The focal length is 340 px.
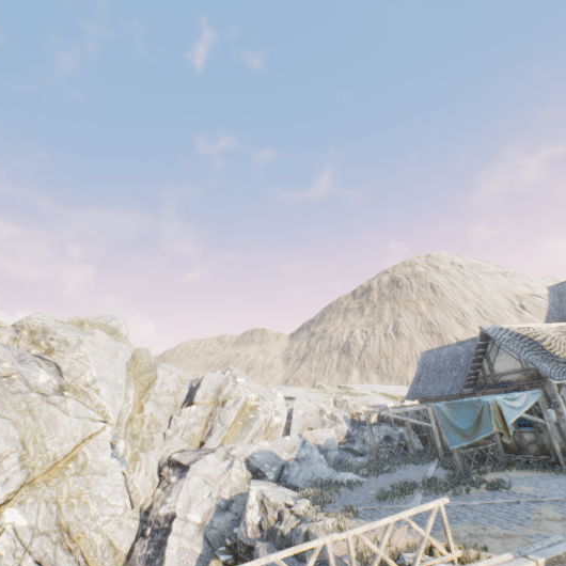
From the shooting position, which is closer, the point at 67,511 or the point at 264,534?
the point at 264,534

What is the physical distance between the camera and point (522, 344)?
55.2 ft

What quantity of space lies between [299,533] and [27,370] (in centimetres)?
1586

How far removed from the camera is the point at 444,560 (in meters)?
7.58

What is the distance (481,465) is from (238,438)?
1319cm

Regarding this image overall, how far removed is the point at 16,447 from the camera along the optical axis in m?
16.0

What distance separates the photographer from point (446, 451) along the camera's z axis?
813 inches

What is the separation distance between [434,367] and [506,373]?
20.1 feet

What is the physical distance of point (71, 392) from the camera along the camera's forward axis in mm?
20069

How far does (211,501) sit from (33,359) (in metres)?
12.4

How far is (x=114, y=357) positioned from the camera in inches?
937

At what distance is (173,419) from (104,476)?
18.9 feet

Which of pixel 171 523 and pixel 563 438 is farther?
pixel 171 523

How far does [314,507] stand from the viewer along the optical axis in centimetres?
1357

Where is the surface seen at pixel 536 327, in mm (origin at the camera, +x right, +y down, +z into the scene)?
(14442, 2504, 19097)

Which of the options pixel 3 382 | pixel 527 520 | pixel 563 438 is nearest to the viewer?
pixel 527 520

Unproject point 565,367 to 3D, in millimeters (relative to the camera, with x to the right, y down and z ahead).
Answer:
(13045, 3899, 15548)

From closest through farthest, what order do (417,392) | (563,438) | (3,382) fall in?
(563,438), (3,382), (417,392)

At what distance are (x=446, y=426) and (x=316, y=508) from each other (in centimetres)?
695

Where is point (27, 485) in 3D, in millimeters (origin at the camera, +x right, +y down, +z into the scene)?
(-10910, 8630, 15505)

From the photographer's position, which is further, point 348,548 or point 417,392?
point 417,392

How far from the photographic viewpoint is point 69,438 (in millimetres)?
17708

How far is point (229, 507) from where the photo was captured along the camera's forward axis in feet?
57.8
